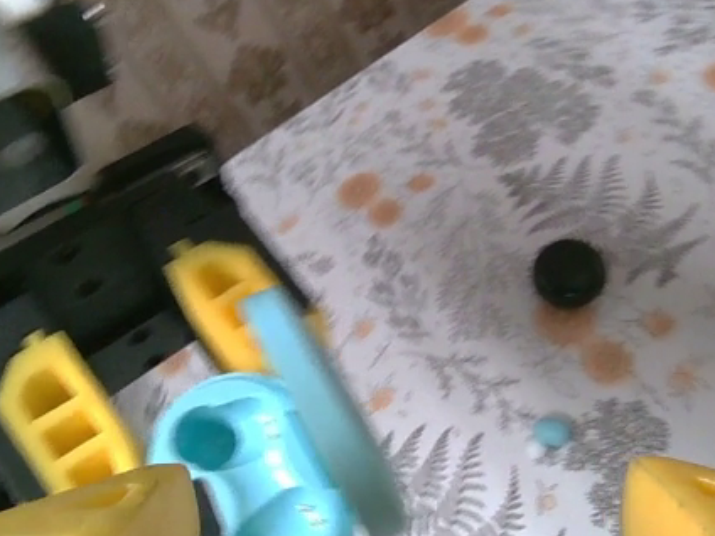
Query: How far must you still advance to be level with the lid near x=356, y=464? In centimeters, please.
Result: 1.6 centimeters.
